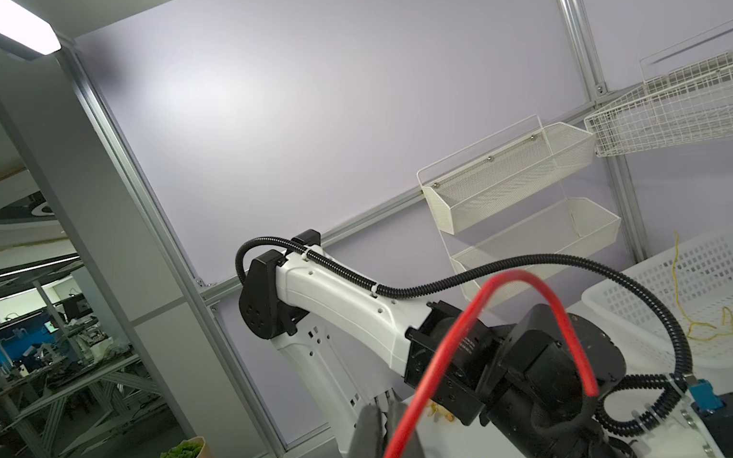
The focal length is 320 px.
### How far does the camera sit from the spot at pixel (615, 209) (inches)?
It's roughly 31.7 in from the lens.

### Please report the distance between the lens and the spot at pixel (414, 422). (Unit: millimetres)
The depth is 76 mm.

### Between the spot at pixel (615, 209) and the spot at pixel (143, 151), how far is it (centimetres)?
approx 110.9 cm

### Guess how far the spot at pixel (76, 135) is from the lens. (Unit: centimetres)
The depth is 84.2 cm.

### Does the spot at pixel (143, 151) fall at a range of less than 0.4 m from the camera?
no

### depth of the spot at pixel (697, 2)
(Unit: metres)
It's roughly 0.523 m from the lens.

